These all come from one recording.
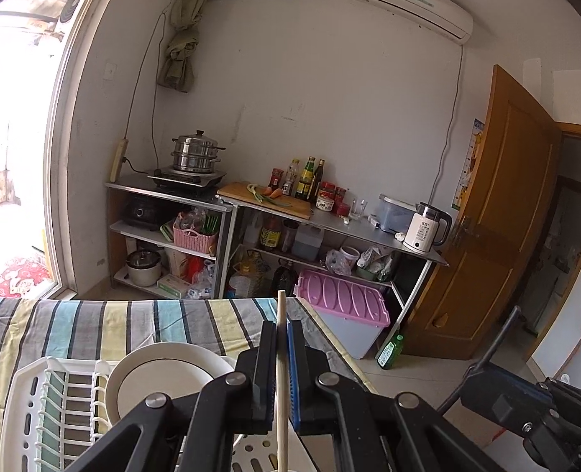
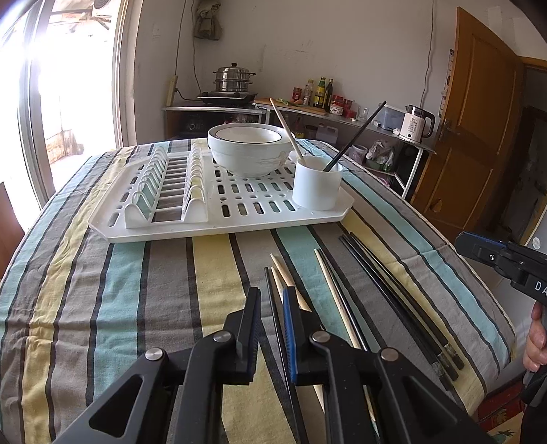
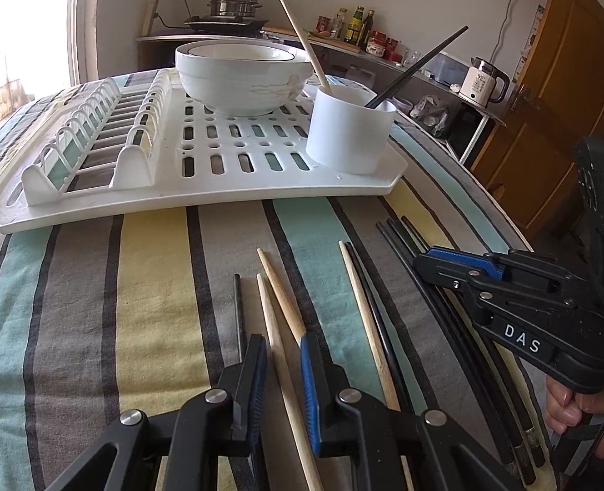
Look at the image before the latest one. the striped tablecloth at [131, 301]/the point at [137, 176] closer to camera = striped tablecloth at [131, 301]
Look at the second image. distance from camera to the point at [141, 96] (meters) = 1.04
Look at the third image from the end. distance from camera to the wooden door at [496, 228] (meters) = 1.18
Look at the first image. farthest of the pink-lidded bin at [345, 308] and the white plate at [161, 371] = pink-lidded bin
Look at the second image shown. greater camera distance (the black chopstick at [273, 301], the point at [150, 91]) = point at [150, 91]
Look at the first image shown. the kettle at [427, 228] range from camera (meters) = 1.13
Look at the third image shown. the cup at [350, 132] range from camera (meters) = 0.20
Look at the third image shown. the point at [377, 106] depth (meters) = 0.22
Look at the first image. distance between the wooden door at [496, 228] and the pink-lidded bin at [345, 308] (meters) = 1.05
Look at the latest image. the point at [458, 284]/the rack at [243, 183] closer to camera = point at [458, 284]
